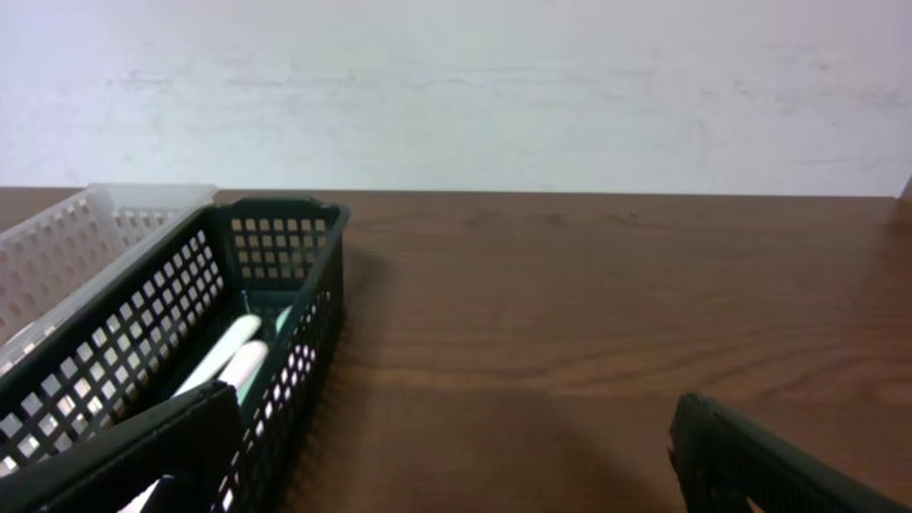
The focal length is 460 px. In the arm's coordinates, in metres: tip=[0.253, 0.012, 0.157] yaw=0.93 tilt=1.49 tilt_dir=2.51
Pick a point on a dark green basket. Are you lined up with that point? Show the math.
Dark green basket: at (307, 285)
Going straight down, the gripper lands: below the image
Offset right in the image ≈ -0.100 m
Offset up in the image ≈ 0.184 m
Image right, in the arm's axes = (cos(yaw), sin(yaw)) = (cos(0.93), sin(0.93)) = (0.598, 0.802)
Image up, in the arm's axes = (-sin(yaw), cos(yaw)) = (-0.802, 0.598)
Move = offset right × image right + offset up × image up = -0.100 × (0.598, 0.802) + 0.184 × (-0.802, 0.598) = (-0.207, 0.030) m
Goal = tip + move = (0.253, 0.012) + (-0.207, 0.030) = (0.046, 0.042) m
Length of the move = √((-0.207)² + 0.030²) = 0.209 m
Lined up (within 0.02 m)? 0.209 ≥ 0.02, so no
